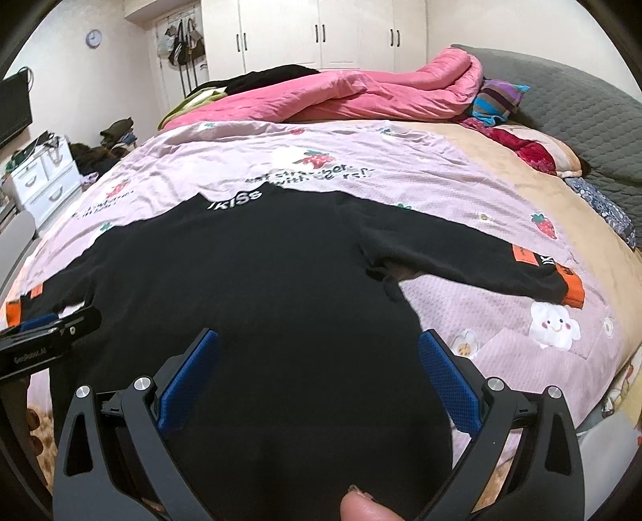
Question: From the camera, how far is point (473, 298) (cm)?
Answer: Approx. 20.1 cm

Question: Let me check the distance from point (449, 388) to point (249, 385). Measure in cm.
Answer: Approx. 14.5 cm

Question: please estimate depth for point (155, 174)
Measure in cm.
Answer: Approx. 52.4 cm

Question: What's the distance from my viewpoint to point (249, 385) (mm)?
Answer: Approx. 168 mm

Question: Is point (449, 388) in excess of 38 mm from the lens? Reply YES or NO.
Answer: YES

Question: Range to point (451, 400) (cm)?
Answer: Approx. 7.3 cm

